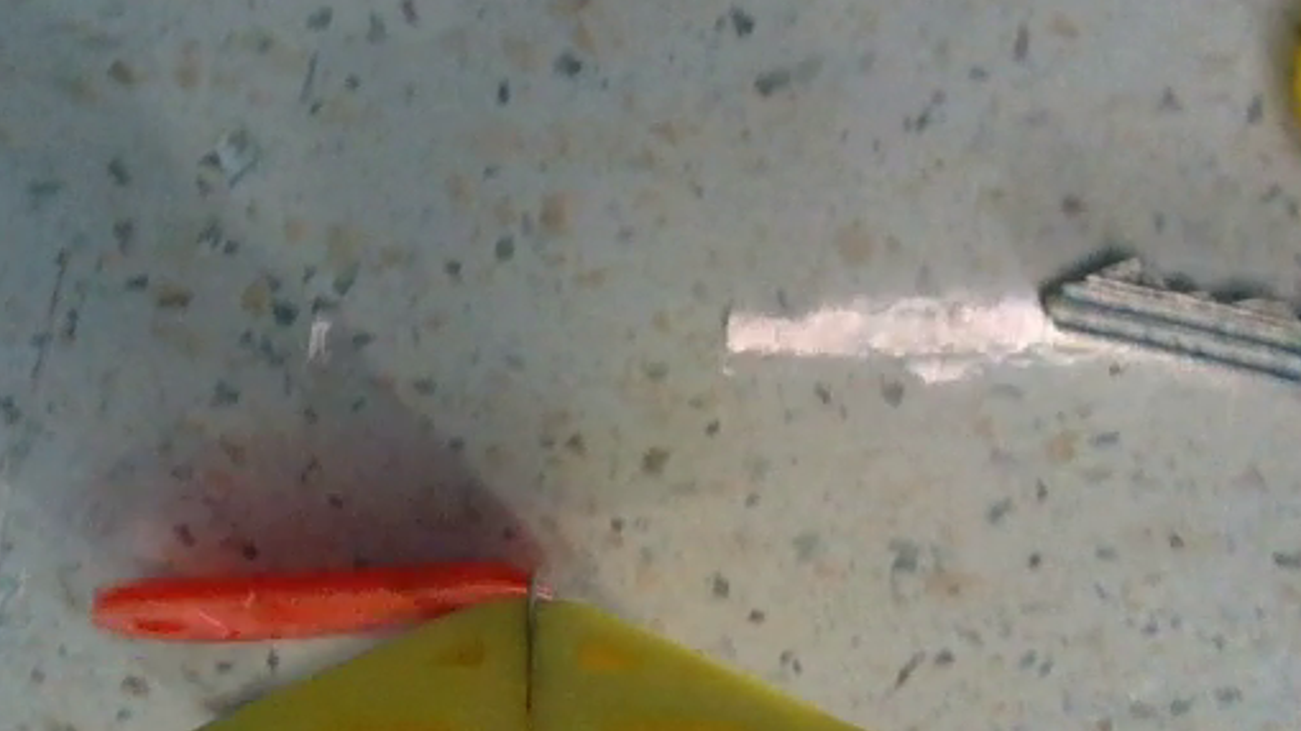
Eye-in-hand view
**If the arm carries something sideways from the bare metal key blade to the red key @ (315, 601), which direction does it move across the picture, right or left?**
left

**If a flashlight at the red key @ (315, 601) were aimed straight at the bare metal key blade, which way across the photo would its beam point, left or right?**
right

**A scan reads the image's pixels row by row starting from the top. Which does it reach first, the bare metal key blade or the red key @ (315, 601)?**
the bare metal key blade

